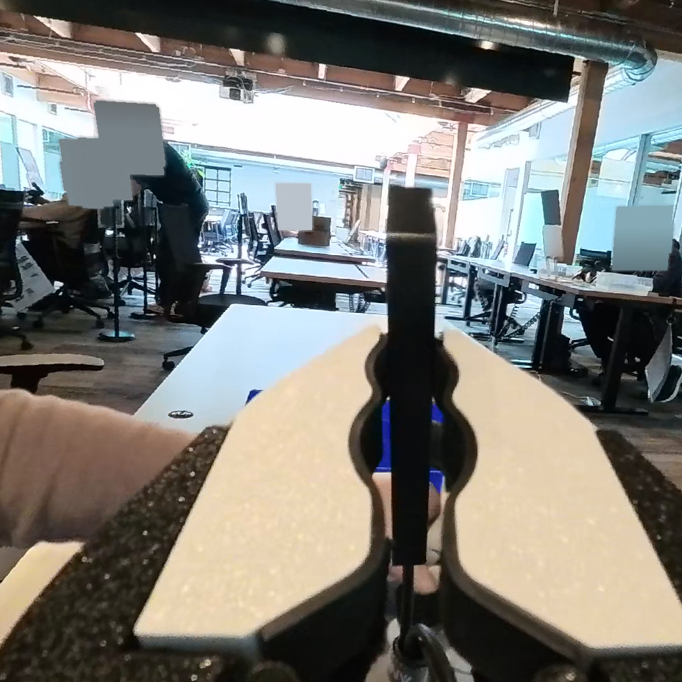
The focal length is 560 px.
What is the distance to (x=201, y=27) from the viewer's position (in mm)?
5074

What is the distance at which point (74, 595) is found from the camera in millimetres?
71

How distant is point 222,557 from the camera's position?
0.073 metres

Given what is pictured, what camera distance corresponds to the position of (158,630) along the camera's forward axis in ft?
0.214

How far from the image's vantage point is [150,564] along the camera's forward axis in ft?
0.241

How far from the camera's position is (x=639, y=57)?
15.703 ft

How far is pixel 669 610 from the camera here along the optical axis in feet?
0.198

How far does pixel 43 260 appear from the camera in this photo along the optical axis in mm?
4594

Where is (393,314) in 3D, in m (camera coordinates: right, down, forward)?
(0.012, -0.005, 0.116)

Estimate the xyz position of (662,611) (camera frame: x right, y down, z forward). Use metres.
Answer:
(0.038, 0.032, 0.060)

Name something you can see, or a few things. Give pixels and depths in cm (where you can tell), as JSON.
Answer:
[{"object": "white table", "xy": [264, 343]}, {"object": "thin black hub", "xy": [409, 286], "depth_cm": 11.3}]
